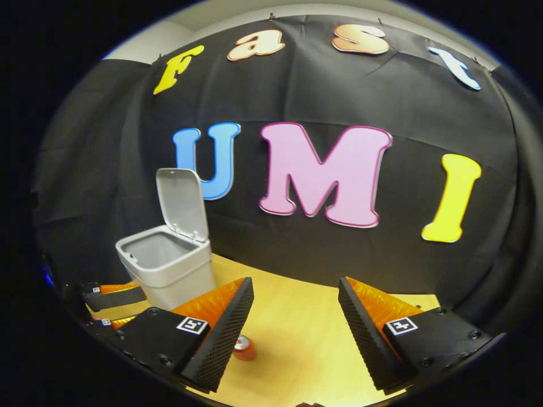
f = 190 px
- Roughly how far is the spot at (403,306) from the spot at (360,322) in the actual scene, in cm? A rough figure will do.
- 3 cm
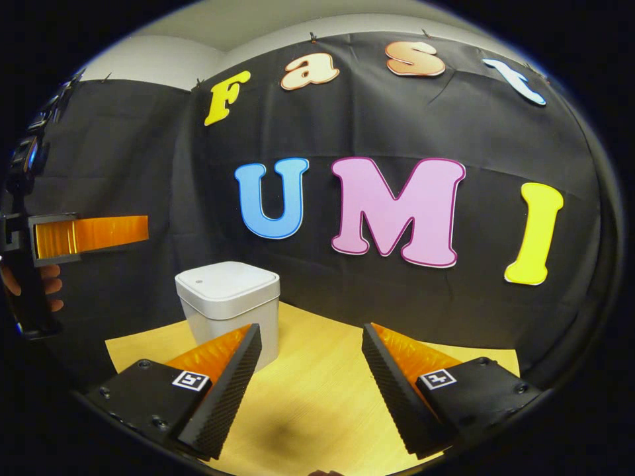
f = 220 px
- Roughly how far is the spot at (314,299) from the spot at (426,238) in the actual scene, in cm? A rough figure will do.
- 46 cm
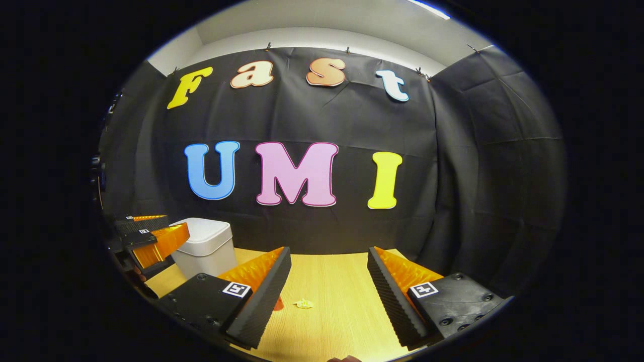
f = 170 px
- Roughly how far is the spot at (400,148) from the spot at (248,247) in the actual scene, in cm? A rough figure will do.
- 101 cm
